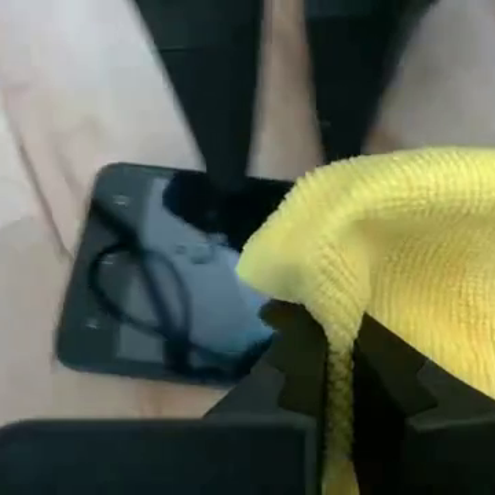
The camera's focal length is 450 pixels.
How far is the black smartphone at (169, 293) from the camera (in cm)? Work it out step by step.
Real size ≈ 7.2 cm
Edge pixels: (159, 378), (184, 170)
Size in pixels = √((184 - 159)² + (378 - 170)²) = 209 px
Distance = focal length · real size / size in pixels = 450 · 7.2 / 209 = 15.5 cm
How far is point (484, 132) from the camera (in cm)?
17.4
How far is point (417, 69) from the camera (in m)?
0.18
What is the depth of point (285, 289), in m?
0.10
